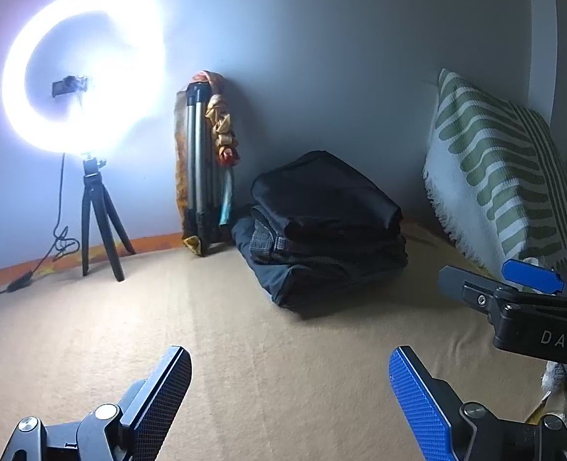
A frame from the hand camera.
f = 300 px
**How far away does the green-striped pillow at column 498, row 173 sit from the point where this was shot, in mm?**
522mm

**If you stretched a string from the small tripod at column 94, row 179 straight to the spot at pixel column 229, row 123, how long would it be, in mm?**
232mm

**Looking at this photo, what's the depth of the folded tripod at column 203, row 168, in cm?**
48.0cm

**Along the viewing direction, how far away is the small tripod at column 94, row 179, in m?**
0.393m

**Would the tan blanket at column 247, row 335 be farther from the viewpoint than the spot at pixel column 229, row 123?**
no

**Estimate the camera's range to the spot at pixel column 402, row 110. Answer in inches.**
25.3in

